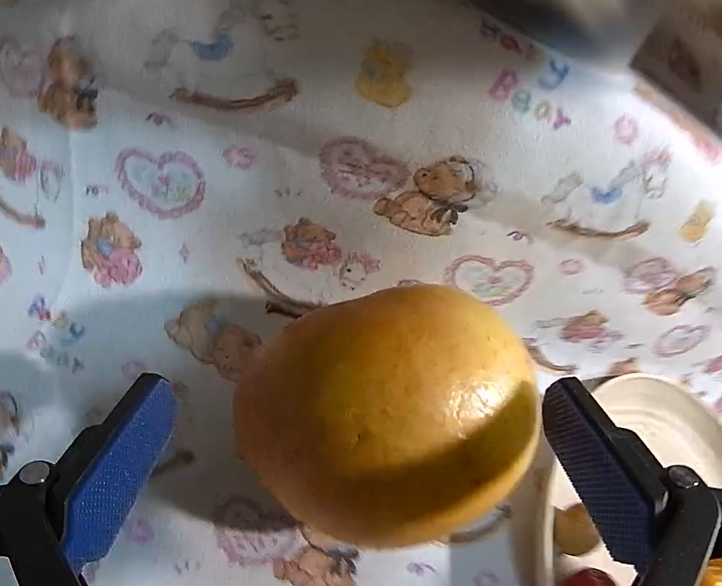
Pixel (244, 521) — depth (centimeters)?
The depth is 14.1 cm.
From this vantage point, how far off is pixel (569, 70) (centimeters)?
Estimated at 11.0 cm.
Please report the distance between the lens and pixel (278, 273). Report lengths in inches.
The camera is 7.0 in from pixel (278, 273).
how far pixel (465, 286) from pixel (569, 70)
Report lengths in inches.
My estimate is 3.7 in.
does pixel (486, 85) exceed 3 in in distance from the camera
Yes.
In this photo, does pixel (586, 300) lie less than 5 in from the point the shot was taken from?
No.
